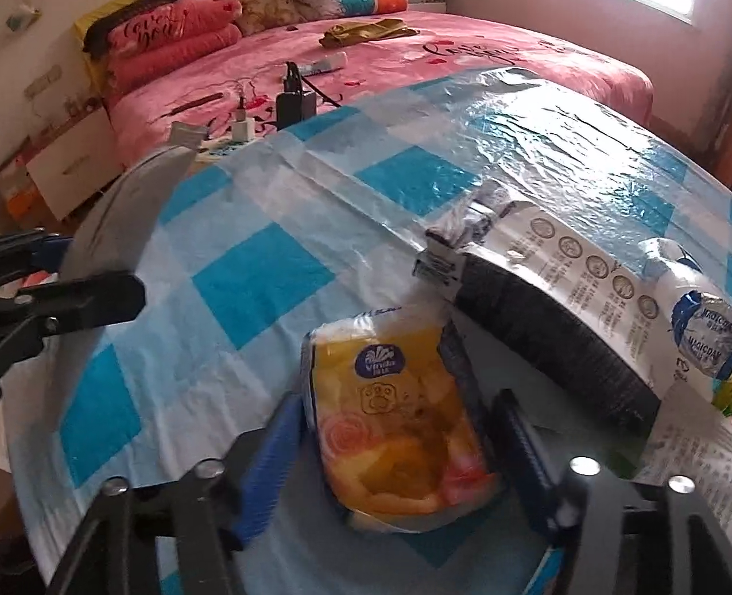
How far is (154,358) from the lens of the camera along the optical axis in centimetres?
14.2

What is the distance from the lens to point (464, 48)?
2.560 feet

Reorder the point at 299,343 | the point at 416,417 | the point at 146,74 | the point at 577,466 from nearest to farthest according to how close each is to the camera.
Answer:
the point at 577,466, the point at 416,417, the point at 299,343, the point at 146,74

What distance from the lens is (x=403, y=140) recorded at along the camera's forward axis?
9.02 inches

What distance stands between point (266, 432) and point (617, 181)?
264 mm

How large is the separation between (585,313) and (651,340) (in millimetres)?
31

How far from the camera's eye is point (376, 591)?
0.084 meters

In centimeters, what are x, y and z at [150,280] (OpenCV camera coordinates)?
(-12.0, -1.0, 17.0)

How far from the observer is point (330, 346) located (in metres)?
0.122

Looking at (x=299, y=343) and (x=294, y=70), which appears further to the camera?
(x=294, y=70)

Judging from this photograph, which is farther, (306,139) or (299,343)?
(306,139)

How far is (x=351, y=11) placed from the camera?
146.8 centimetres

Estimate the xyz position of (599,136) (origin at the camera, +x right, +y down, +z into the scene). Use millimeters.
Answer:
(200, -145, 238)

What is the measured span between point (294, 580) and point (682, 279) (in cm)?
17.2

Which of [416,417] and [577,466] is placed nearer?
[577,466]

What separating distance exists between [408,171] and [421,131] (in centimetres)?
5.6

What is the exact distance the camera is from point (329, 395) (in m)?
0.113

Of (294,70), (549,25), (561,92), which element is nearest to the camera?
(561,92)

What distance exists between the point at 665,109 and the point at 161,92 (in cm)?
277.7

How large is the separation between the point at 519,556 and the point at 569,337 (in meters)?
0.078

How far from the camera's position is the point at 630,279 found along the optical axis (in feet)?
0.386

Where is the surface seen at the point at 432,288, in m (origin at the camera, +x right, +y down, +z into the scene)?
(0.029, -0.004, 0.152)

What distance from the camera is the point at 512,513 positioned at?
0.312ft
